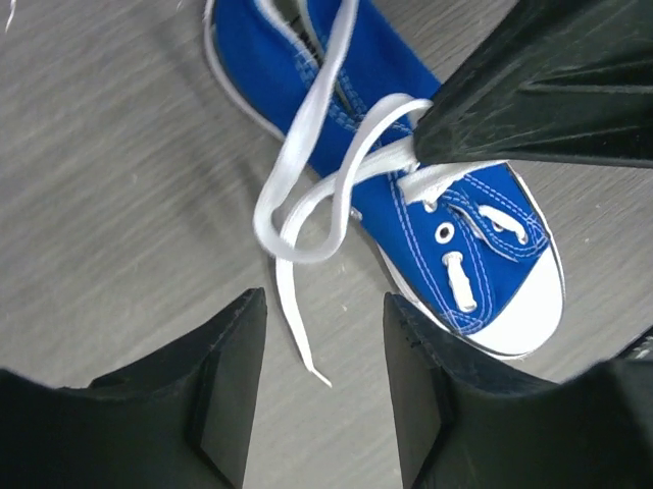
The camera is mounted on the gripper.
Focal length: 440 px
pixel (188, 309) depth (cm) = 22
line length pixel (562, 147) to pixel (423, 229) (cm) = 7
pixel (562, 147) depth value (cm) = 13
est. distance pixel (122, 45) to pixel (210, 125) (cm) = 5
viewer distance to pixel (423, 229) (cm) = 19
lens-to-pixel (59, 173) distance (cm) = 19
